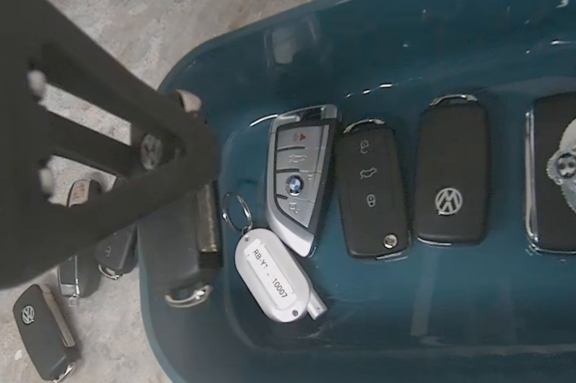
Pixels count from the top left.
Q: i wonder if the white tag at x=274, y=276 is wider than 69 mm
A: no
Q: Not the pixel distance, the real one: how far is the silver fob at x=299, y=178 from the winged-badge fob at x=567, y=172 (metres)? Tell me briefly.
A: Straight-line distance, the silver fob at x=299, y=178 to the winged-badge fob at x=567, y=172: 0.126 m.
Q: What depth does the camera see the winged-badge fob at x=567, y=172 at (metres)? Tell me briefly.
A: The winged-badge fob at x=567, y=172 sits 0.198 m from the camera.
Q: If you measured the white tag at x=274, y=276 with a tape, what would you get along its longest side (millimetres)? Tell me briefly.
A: Measured along its longest side, the white tag at x=274, y=276 is about 54 mm.
